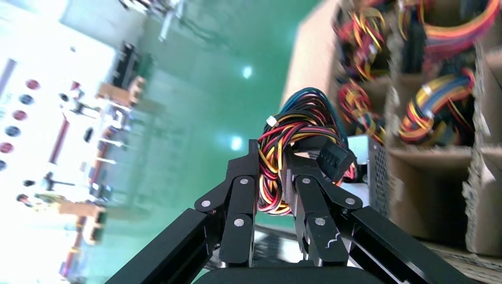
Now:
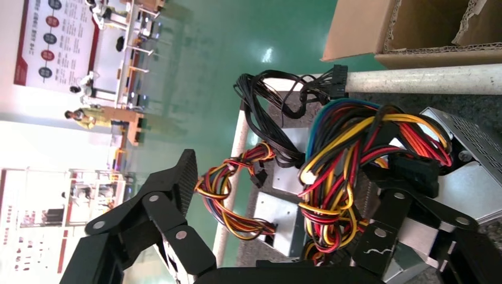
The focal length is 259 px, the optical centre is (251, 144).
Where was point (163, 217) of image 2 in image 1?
on the gripper
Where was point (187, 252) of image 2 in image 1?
on the gripper
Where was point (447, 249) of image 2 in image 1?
on the gripper
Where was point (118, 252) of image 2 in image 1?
on the gripper
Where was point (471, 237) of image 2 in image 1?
on the gripper
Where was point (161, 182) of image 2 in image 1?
on the gripper
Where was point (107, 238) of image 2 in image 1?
on the gripper
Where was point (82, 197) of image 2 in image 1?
out of view
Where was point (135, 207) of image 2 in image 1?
on the gripper
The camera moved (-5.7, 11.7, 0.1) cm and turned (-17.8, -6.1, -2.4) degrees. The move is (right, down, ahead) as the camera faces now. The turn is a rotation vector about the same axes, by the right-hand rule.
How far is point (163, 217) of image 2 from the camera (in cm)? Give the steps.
Match in image 1: it moves with the camera, so can't triangulate
Estimated depth ~ 9.9 cm
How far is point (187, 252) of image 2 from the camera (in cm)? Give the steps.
Match in image 1: it moves with the camera, so can't triangulate
Estimated depth ~ 8.2 cm
